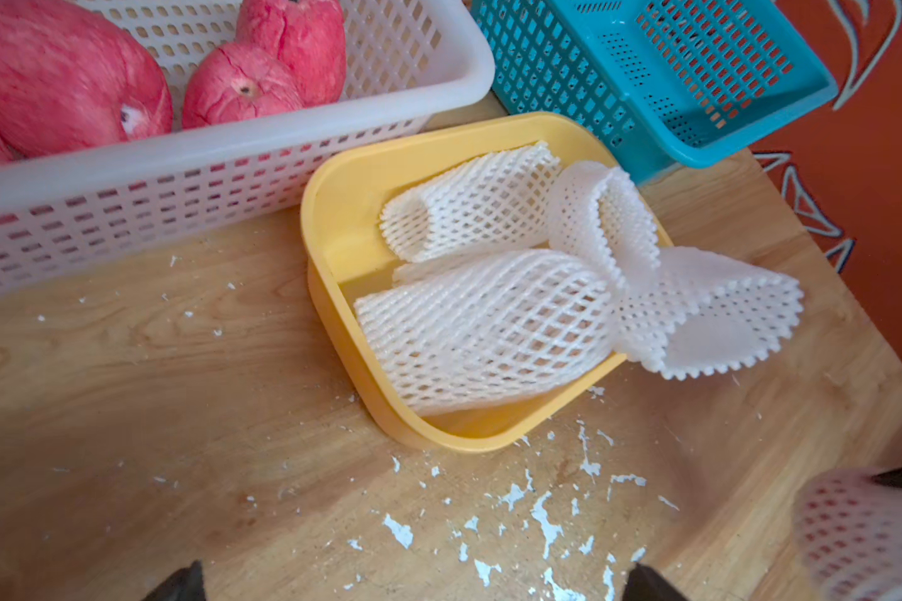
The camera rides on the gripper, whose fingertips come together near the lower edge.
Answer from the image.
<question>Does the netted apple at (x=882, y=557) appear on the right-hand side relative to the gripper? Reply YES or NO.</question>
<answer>YES</answer>
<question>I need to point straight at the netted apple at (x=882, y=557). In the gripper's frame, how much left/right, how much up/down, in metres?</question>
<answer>0.213 metres to the right and 0.079 metres down.</answer>
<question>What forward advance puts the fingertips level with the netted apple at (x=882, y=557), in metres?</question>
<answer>Roughly 0.069 metres.</answer>
